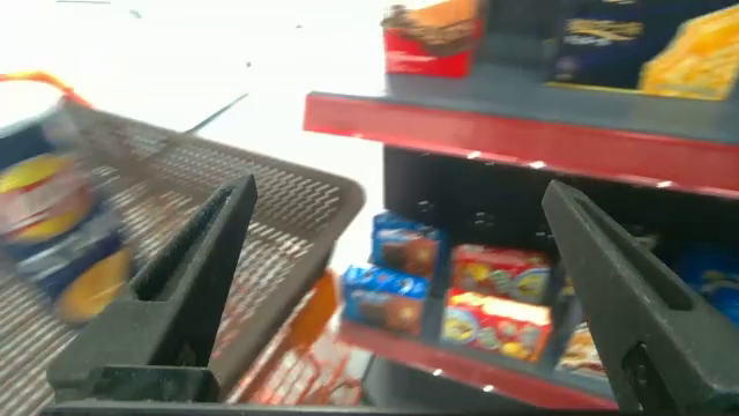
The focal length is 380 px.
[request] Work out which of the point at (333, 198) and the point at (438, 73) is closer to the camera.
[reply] the point at (333, 198)
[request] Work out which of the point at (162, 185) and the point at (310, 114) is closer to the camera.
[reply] the point at (310, 114)
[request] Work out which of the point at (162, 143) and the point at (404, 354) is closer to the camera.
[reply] the point at (162, 143)
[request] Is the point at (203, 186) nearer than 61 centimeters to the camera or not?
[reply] yep
